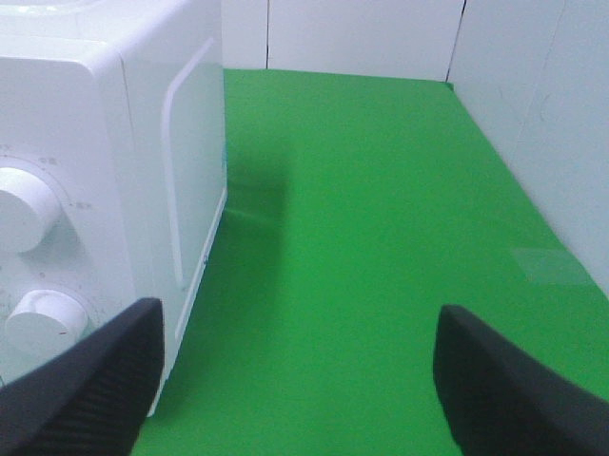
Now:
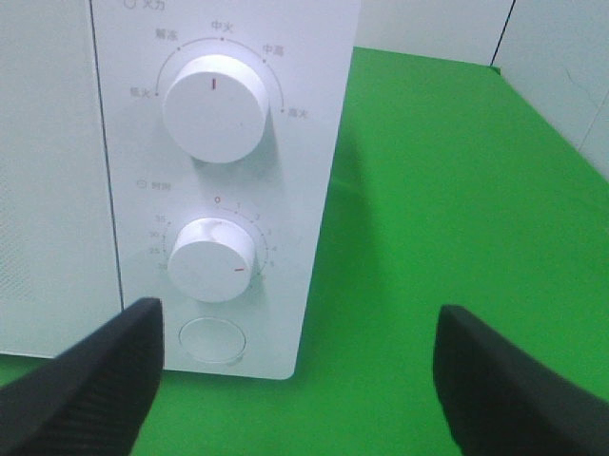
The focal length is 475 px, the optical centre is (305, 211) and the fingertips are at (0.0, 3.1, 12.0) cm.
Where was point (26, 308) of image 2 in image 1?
out of view
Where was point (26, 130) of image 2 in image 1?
out of view
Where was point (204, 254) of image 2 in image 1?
[31, 322]
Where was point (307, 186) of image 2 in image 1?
[112, 260]
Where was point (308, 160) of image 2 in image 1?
[105, 240]
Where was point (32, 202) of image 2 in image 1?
out of view
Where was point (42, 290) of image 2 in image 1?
out of view
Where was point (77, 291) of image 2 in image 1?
out of view
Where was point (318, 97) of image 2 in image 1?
[97, 193]
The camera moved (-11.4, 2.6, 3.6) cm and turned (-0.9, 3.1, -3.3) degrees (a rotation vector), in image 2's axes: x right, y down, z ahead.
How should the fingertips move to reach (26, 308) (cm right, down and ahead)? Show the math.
Same point in image 1: out of view, so can't triangulate
Depth ≈ 24.4 cm
Right of the camera ≈ -14.1 cm
Down from the camera ≈ 4.9 cm
From the fingertips = (right, down, depth) − fingertips = (-14.1, 4.9, 24.4) − (0.0, 3.1, 12.0) = (-14.1, 1.8, 12.4) cm
Would the fingertips close on that exact spot? no
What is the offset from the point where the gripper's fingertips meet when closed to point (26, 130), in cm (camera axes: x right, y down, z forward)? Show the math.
Same point in image 1: out of view, so can't triangulate
Depth ≈ 19.3 cm
Right of the camera ≈ -11.2 cm
Down from the camera ≈ -3.2 cm
From the fingertips = (right, down, depth) − fingertips = (-11.2, -3.2, 19.3) − (0.0, 3.1, 12.0) = (-11.2, -6.3, 7.3) cm
Would the fingertips close on that exact spot? no
